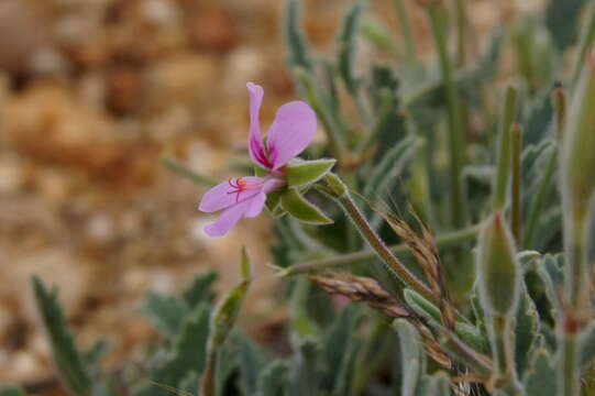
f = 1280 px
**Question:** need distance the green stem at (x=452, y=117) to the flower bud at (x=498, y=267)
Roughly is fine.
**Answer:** about 11 cm

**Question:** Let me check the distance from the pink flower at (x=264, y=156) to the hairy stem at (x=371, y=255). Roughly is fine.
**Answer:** about 4 cm

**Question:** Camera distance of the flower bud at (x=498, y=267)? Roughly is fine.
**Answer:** about 17 cm

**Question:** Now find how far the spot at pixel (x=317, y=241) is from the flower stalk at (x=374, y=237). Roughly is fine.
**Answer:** about 8 cm

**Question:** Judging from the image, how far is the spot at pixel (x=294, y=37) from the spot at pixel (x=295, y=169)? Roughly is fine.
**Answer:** about 10 cm

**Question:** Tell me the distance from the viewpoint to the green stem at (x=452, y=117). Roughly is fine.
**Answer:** about 28 cm

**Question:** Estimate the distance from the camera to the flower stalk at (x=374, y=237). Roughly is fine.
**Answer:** about 19 cm

